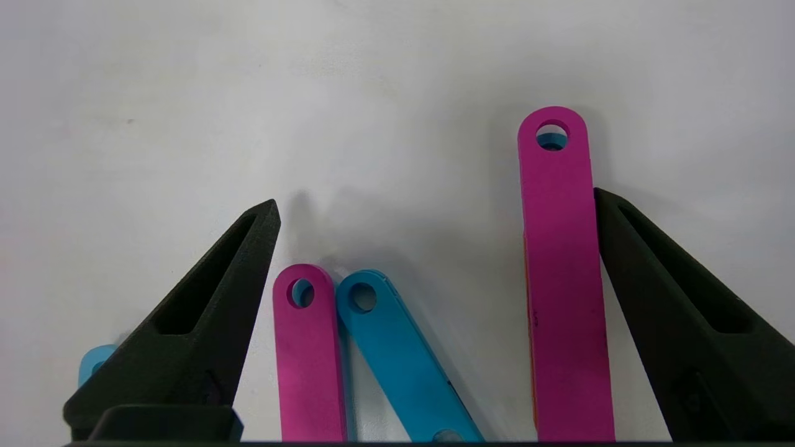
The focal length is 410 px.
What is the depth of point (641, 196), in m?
0.11
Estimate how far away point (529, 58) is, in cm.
12.4
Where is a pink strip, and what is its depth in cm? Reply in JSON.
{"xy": [307, 360], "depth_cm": 11.7}
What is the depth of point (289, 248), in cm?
13.2
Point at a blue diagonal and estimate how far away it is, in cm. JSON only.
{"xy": [397, 360], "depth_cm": 11.5}
